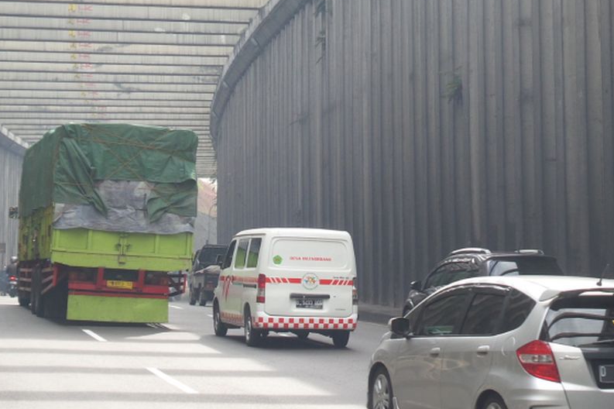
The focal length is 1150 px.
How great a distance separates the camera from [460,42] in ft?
93.7

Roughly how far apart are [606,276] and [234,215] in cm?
3902

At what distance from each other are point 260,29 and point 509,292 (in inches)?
1455

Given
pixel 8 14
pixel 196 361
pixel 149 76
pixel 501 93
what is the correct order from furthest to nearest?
pixel 149 76 > pixel 8 14 > pixel 501 93 > pixel 196 361

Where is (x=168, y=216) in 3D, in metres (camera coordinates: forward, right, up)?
(22.07, -2.66, -0.23)

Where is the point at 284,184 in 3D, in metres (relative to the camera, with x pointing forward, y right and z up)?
(45.96, -0.90, 0.79)

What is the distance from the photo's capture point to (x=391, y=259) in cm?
3272

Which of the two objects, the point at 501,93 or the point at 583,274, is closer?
the point at 583,274

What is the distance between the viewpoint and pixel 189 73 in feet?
179

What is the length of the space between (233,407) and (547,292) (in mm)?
4350

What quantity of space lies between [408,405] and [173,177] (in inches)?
533

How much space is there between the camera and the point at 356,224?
36116 mm

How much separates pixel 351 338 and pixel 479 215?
6425 mm

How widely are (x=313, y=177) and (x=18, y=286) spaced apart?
14930 mm

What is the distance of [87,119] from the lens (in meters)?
65.5

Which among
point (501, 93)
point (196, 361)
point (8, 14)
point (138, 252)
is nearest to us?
point (196, 361)

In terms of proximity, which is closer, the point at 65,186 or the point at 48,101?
the point at 65,186

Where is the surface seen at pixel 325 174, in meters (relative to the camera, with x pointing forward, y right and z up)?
(39.58, 0.64, 1.03)

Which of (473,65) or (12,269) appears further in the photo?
(12,269)

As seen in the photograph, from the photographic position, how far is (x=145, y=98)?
59.3 meters

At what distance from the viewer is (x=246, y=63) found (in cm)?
5140

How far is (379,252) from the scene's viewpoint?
33.7 m

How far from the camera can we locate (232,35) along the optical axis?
157ft
